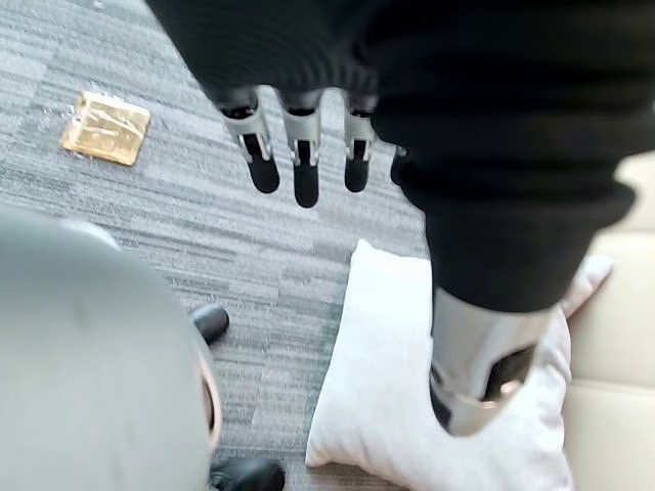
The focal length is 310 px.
The spot at x=486, y=355 is at a depth of 6.9cm.
The spot at x=215, y=265 is at a depth of 55.7cm.
The spot at x=52, y=172 is at a depth of 50.6cm.
The spot at x=397, y=181 is at a depth of 7.3cm.
